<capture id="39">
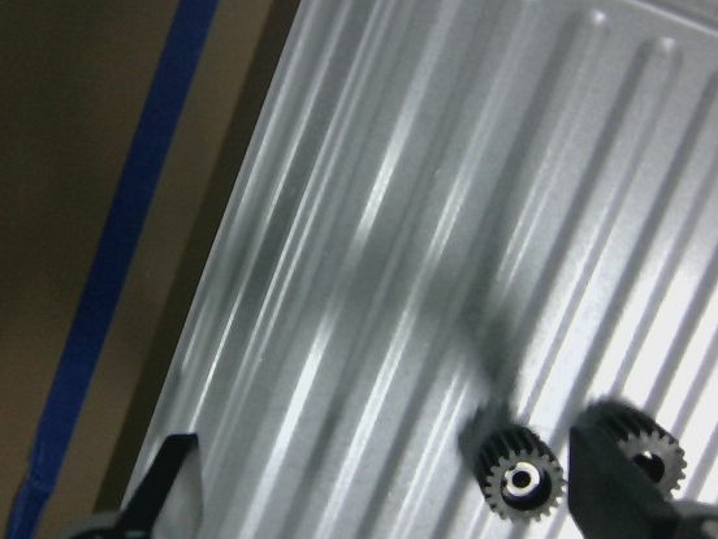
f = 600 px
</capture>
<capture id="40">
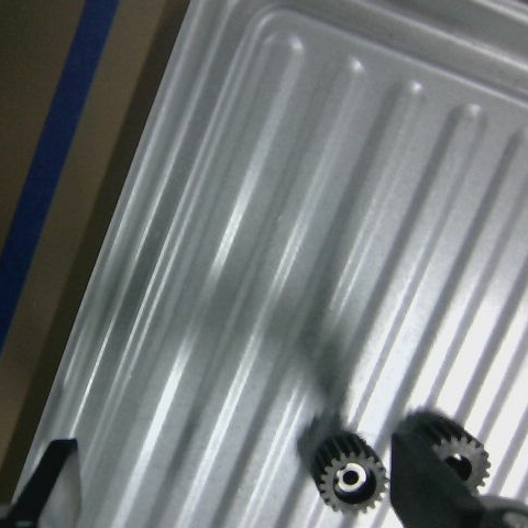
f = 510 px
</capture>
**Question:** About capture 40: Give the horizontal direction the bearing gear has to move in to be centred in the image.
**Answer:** Left

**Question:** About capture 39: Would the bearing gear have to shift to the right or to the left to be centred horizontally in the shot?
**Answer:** Left

